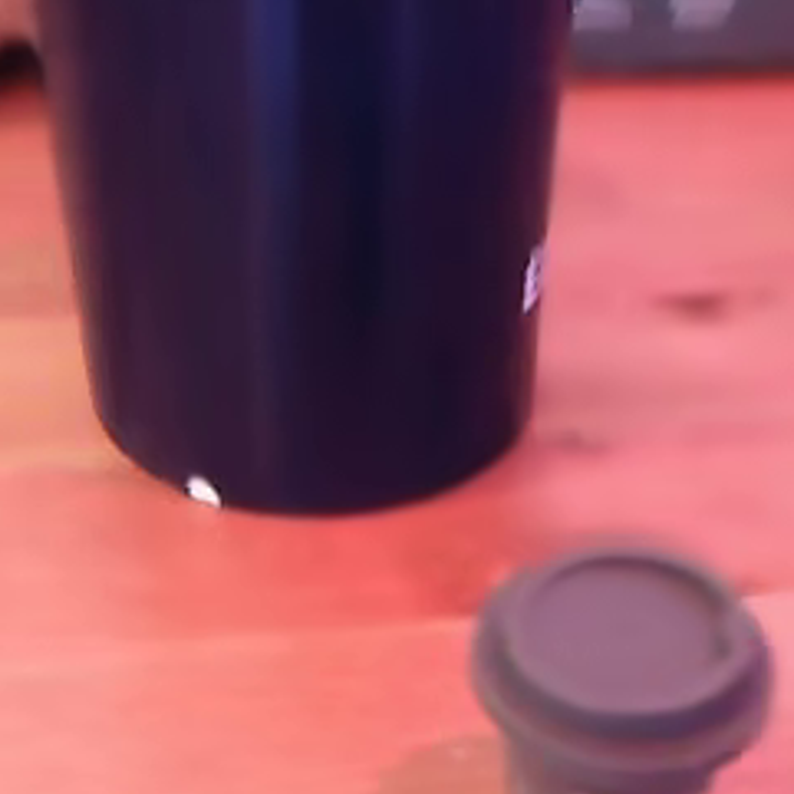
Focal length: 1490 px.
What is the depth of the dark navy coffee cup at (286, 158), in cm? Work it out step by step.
Physical span ~ 7.5 cm
Opposite edges: (57, 158), (551, 158)
Span in the image = 551 - 57 = 494 px
Depth = focal length * physical span / span in the image = 1490 * 7.5 / 494 = 22.6 cm
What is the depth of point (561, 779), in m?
0.170
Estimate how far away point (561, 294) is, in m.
0.309
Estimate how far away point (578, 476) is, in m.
0.264
